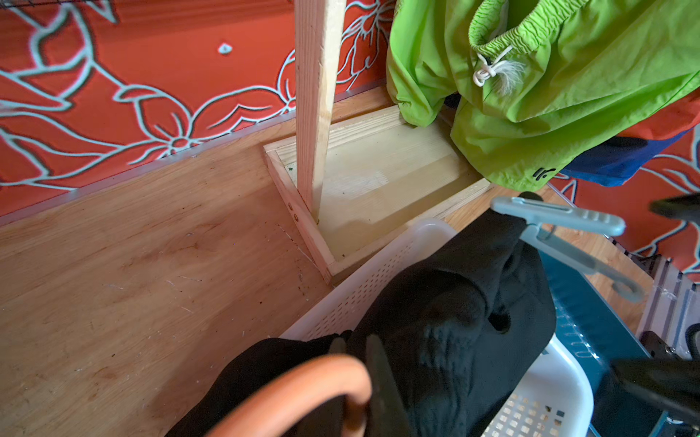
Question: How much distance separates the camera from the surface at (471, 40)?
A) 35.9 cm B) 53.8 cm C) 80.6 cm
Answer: A

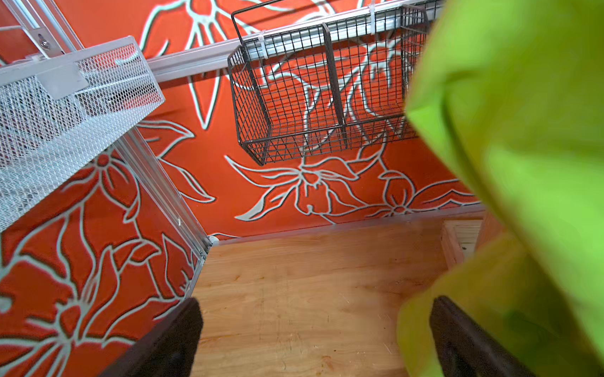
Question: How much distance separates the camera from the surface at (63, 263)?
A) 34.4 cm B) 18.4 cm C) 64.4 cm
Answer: A

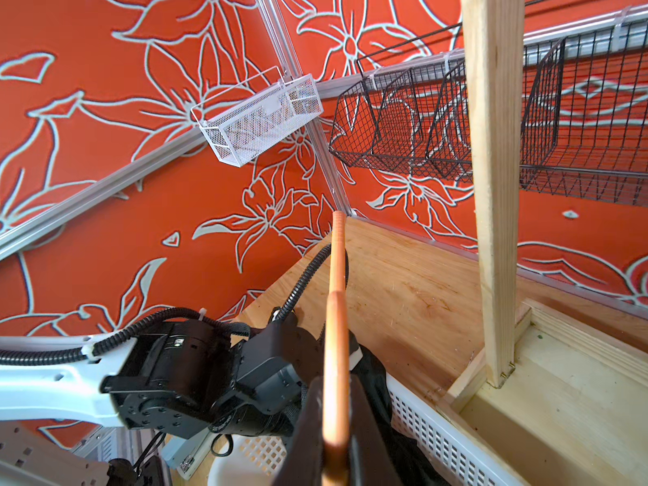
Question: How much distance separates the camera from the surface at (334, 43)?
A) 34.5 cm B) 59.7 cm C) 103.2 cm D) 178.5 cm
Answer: B

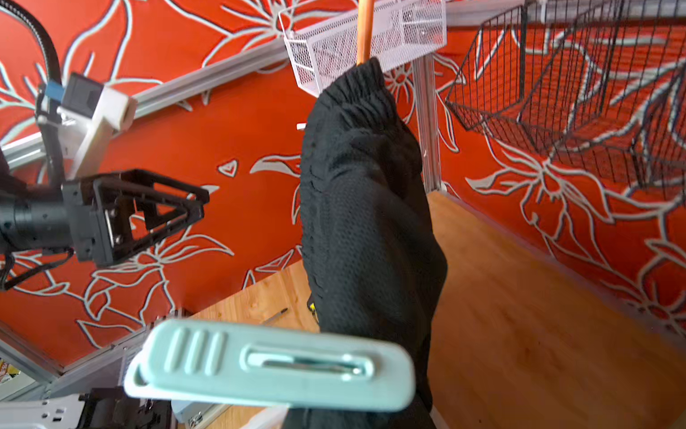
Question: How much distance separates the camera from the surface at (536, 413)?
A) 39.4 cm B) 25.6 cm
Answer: A

